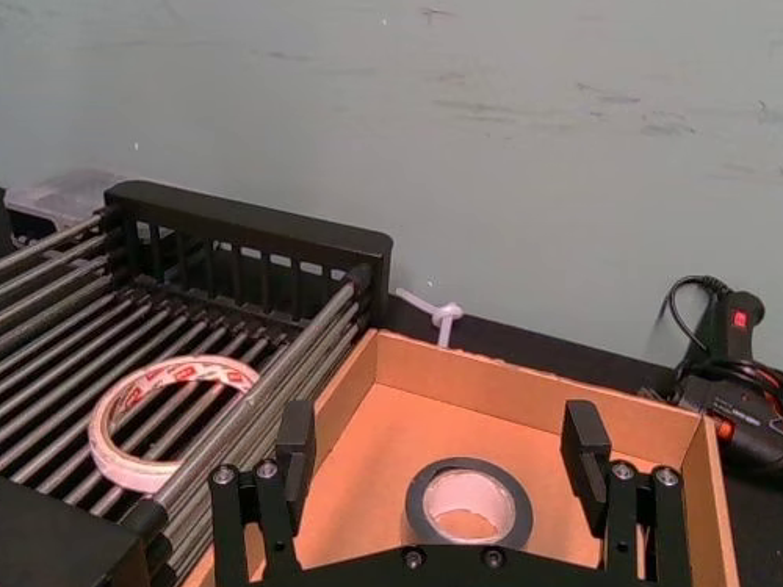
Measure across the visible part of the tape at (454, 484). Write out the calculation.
Actual span ~ 5.9 cm
Opposite edges: (406, 497), (529, 504)
Span in pixels = sqrt((529 - 406)**2 + (504 - 497)**2) = 123 px
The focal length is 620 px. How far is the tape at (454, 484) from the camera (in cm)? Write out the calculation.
Depth = focal length * actual span / span in pixels = 620 * 5.9 / 123 = 29.7 cm
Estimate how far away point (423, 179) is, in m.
0.464
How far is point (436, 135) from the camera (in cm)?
44.7
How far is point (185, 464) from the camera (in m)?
0.233
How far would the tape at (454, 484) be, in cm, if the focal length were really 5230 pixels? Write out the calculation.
Depth = focal length * actual span / span in pixels = 5230 * 5.9 / 123 = 250.9 cm
